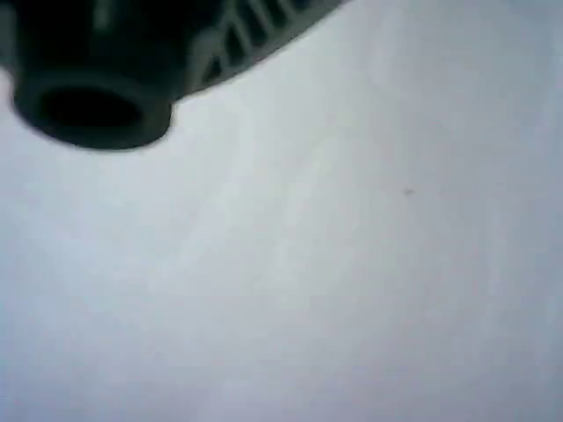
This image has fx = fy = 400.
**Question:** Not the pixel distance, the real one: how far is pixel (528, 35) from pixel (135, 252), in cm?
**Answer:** 23.8 cm

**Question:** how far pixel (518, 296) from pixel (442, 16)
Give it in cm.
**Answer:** 16.9 cm

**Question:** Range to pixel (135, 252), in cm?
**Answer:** 23.6 cm

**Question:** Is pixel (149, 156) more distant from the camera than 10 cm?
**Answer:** yes

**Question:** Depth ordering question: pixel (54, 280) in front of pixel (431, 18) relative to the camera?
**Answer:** no

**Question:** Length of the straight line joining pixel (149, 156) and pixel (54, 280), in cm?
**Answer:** 10.4 cm

